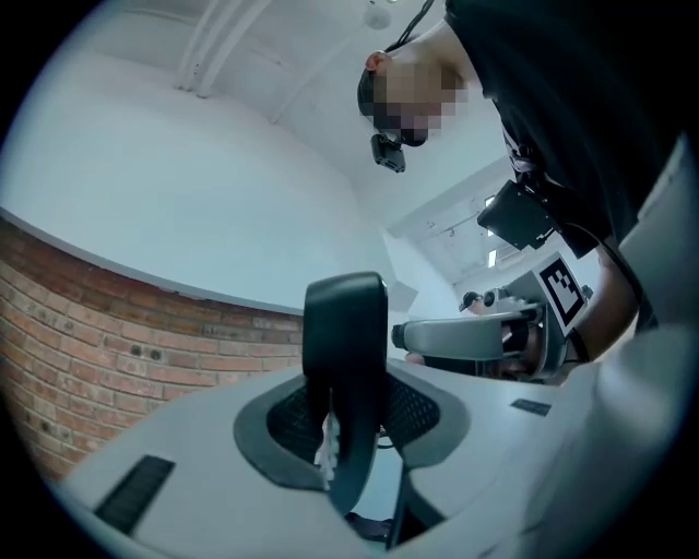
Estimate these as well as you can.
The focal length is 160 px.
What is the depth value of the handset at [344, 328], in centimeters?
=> 8 cm
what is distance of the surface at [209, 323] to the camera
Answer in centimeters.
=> 50 cm
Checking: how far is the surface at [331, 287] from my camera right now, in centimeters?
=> 9 cm
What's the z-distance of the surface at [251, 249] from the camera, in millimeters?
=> 623 mm
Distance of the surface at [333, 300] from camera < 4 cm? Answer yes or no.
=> no
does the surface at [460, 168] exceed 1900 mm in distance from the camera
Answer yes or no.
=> no
